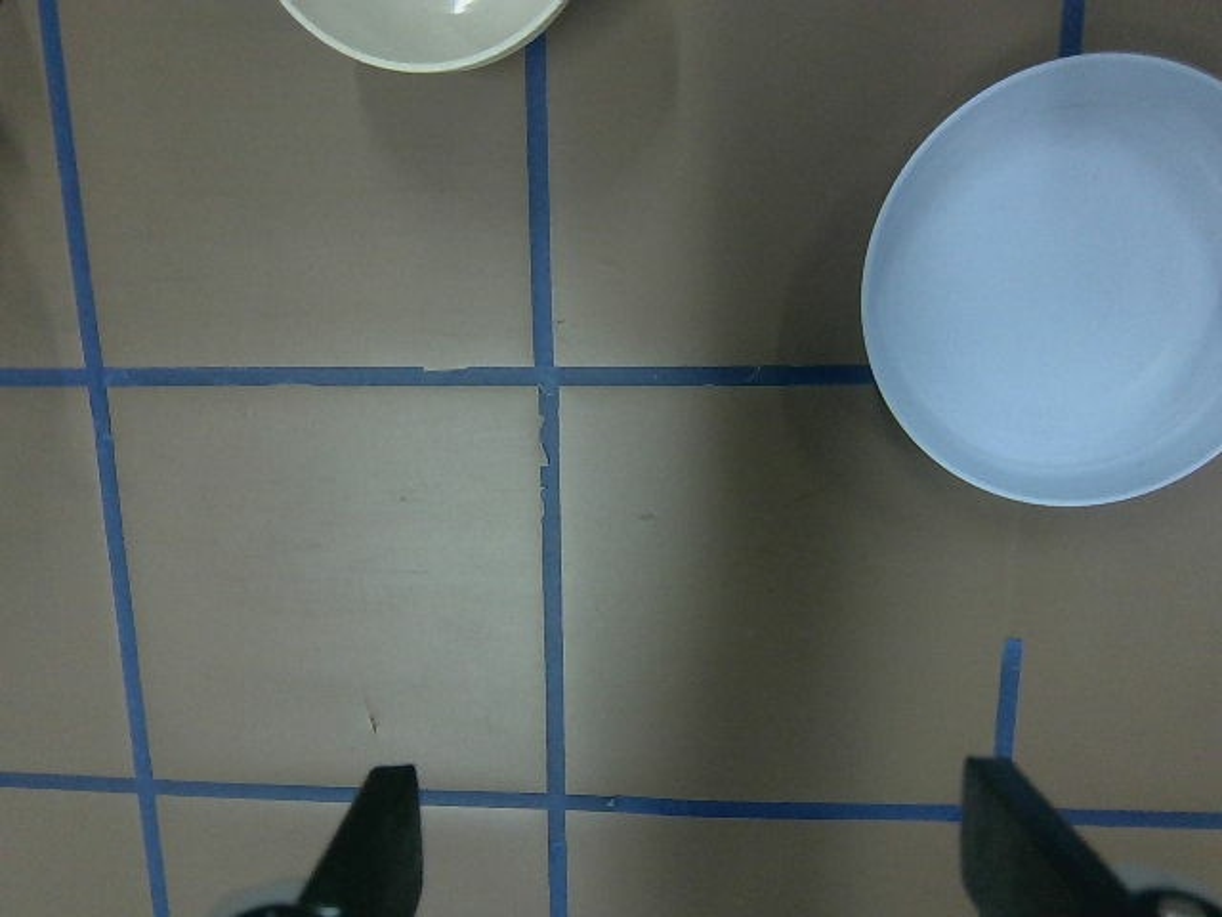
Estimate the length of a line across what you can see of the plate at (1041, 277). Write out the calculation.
True size ≈ 19.6 cm
Opposite edges: (1041, 65), (1041, 503)
Size in pixels = 503 − 65 = 438 px
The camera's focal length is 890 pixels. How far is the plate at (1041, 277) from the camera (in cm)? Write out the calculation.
Distance from the camera = focal length × true size ÷ size in pixels = 890 × 19.6 ÷ 438 = 39.8 cm
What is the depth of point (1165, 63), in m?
0.378
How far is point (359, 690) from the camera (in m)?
0.494
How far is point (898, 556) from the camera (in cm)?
45.8
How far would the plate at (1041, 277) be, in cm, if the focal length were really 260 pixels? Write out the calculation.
Distance from the camera = focal length × true size ÷ size in pixels = 260 × 19.6 ÷ 438 = 11.6 cm
